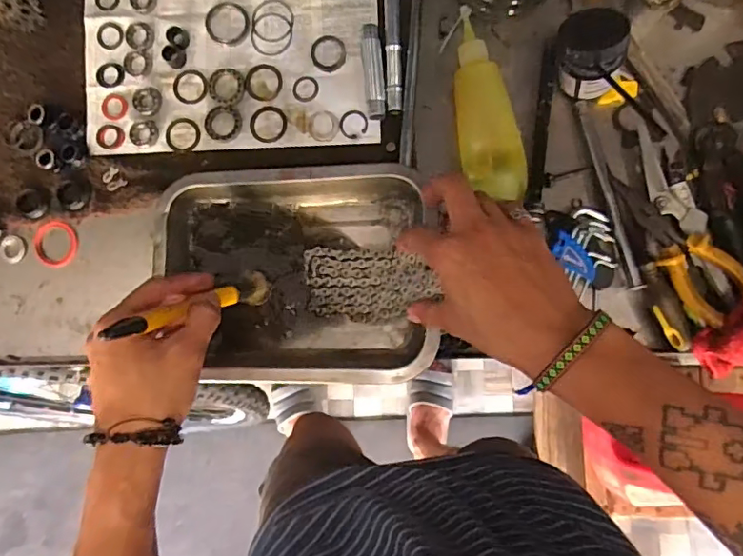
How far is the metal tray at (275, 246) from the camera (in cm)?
48.4
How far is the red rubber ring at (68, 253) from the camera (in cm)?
53.1
